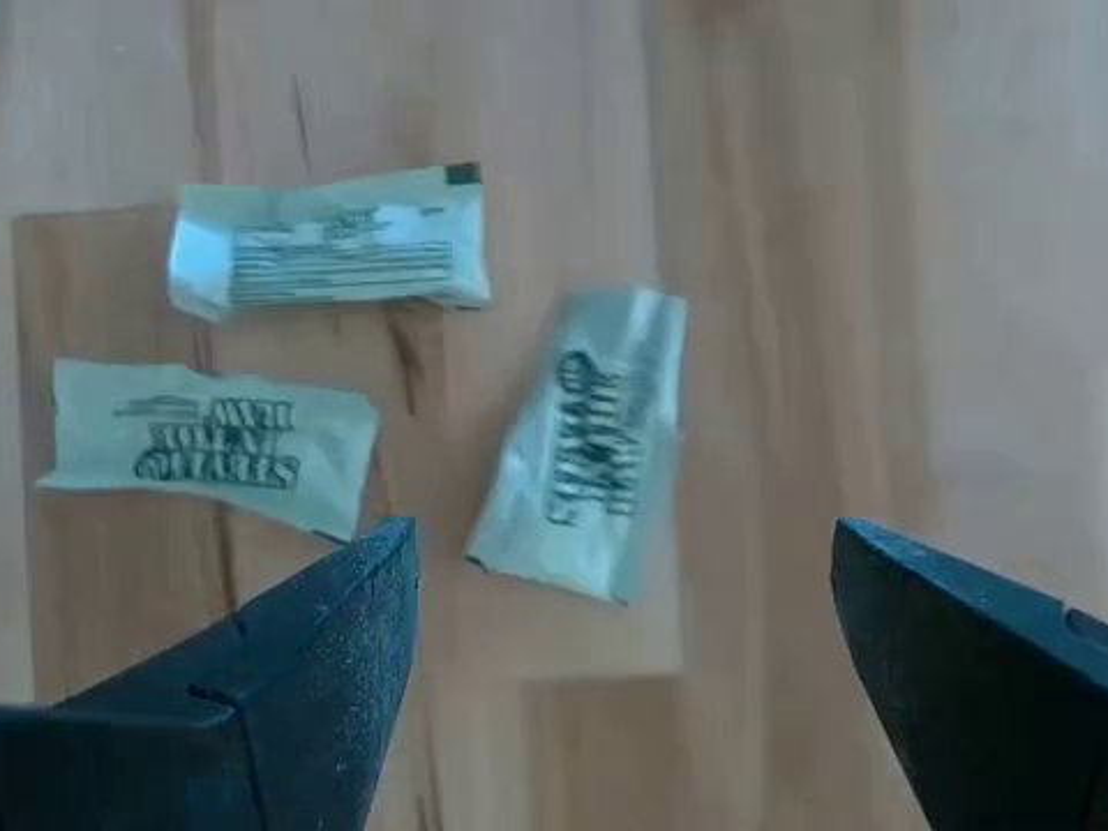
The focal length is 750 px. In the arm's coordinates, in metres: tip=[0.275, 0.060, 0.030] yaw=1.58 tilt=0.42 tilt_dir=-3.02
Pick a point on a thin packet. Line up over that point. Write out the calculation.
Thin packet: at (578, 511)
Spot straight below the gripper: (628, 522)
Error right in the picture ≈ -0.010 m
Error up in the picture ≈ 0.003 m
Picture right, in the arm's axes = (cos(yaw), sin(yaw)) = (cos(1.58), sin(1.58)) = (-0.009, 1.000)
Picture up, in the arm's axes = (-sin(yaw), cos(yaw)) = (-1.000, -0.009)
Move = error right · picture right + error up · picture up = -0.010 · (-0.009, 1.000) + 0.003 · (-1.000, -0.009) = (-0.003, -0.010) m
New position = tip + move = (0.275, 0.060) + (-0.003, -0.010) = (0.272, 0.050) m
Distance to move = √((-0.003)² + (-0.010)²) = 0.010 m
Lined up before moving (within 0.02 m)? 0.010 < 0.02, so yes
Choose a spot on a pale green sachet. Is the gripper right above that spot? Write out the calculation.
Pale green sachet: at (372, 238)
Spot straight below the gripper: (628, 522)
Error right in the picture ≈ -0.050 m
Error up in the picture ≈ 0.055 m
Picture right, in the arm's axes = (cos(yaw), sin(yaw)) = (cos(1.58), sin(1.58)) = (-0.009, 1.000)
Picture up, in the arm's axes = (-sin(yaw), cos(yaw)) = (-1.000, -0.009)
Move = error right · picture right + error up · picture up = -0.050 · (-0.009, 1.000) + 0.055 · (-1.000, -0.009) = (-0.055, -0.050) m
New position = tip + move = (0.275, 0.060) + (-0.055, -0.050) = (0.220, 0.010) m
Distance to move = √((-0.055)² + (-0.050)²) = 0.074 m
Lined up (within 0.02 m)? 0.074 ≥ 0.02, so no
